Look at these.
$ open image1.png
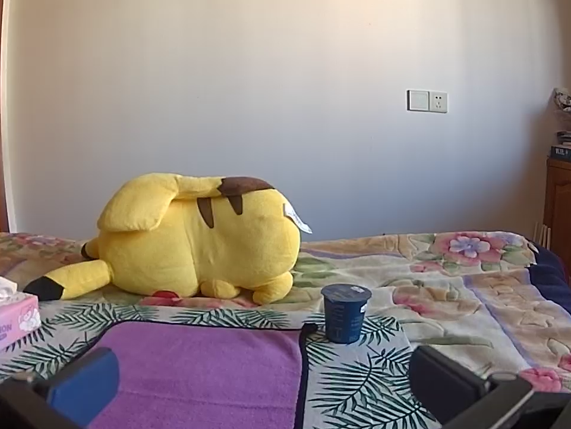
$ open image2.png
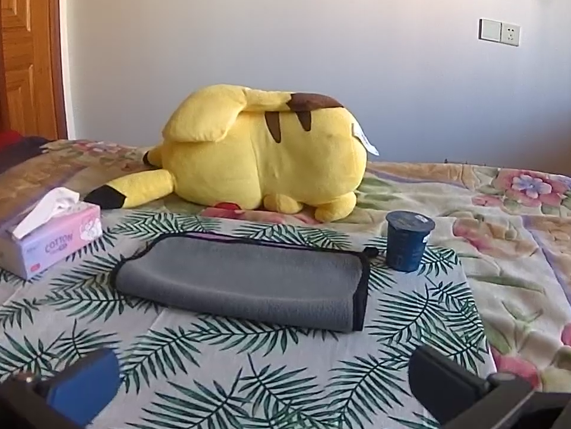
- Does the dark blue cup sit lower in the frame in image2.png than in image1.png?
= no
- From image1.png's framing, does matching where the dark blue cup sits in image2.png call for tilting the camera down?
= yes
